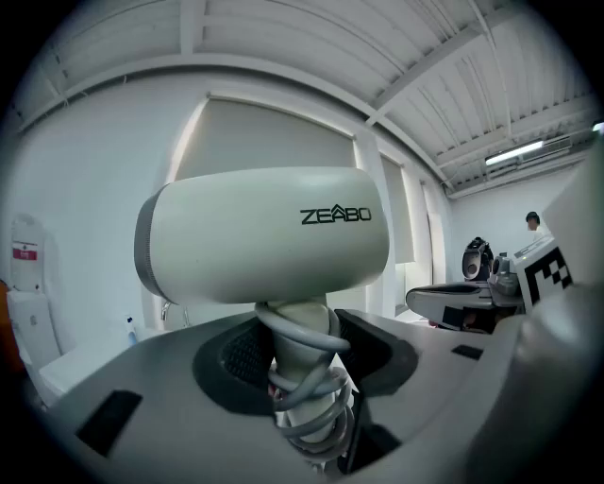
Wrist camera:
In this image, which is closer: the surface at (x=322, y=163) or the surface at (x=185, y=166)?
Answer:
the surface at (x=185, y=166)
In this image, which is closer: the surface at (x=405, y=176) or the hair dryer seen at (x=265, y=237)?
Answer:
the hair dryer seen at (x=265, y=237)
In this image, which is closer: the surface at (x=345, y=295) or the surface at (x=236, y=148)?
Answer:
the surface at (x=236, y=148)
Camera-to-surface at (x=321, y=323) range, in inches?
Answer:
3.0 inches
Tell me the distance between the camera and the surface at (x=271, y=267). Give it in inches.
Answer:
2.5 inches
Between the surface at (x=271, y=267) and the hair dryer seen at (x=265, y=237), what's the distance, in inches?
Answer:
0.5 inches
